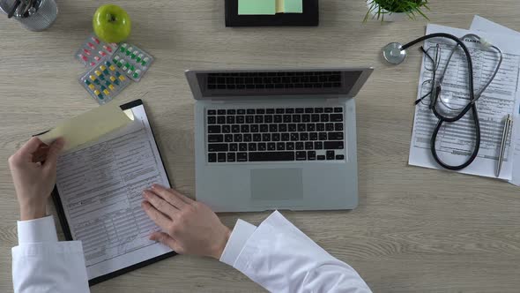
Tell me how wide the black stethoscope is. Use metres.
Roughly 0.18 metres
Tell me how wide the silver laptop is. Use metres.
Roughly 0.32 metres
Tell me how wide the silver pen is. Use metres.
Roughly 0.01 metres
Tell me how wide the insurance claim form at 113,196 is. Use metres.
Roughly 0.22 metres
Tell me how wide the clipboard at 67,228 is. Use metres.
Roughly 0.24 metres
